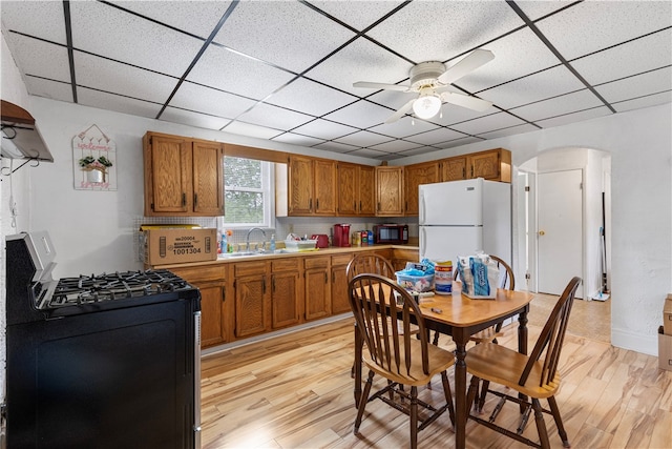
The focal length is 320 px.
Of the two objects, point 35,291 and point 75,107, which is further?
point 75,107

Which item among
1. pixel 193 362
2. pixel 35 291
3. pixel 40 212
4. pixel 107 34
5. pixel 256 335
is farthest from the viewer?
pixel 256 335

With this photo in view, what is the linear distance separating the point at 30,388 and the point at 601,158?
6776 mm

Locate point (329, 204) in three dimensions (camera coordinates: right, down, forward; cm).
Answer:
(-9, -27, 430)

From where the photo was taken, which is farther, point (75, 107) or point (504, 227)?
point (504, 227)

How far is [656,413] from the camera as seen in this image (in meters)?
2.06

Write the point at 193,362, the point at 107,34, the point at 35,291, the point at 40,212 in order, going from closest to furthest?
1. the point at 35,291
2. the point at 193,362
3. the point at 107,34
4. the point at 40,212

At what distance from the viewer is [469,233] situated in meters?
3.51

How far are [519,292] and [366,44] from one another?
1.89 meters

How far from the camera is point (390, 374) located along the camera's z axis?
66.9 inches

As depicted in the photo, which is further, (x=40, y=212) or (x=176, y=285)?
(x=40, y=212)

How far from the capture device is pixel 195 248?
117 inches

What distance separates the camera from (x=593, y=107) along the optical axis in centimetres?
296

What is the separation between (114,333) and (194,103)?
2142mm

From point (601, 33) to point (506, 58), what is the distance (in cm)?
47

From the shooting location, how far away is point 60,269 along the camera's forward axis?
274cm

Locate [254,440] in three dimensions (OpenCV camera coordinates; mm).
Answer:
(-475, 1257, 1862)

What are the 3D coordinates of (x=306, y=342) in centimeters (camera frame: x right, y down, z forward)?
(-31, 122, 331)

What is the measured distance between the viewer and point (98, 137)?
9.50ft

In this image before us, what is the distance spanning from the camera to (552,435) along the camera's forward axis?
186 cm

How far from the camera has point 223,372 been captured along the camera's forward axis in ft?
8.78

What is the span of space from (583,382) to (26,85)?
15.6 feet

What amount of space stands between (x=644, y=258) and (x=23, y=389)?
14.6 ft
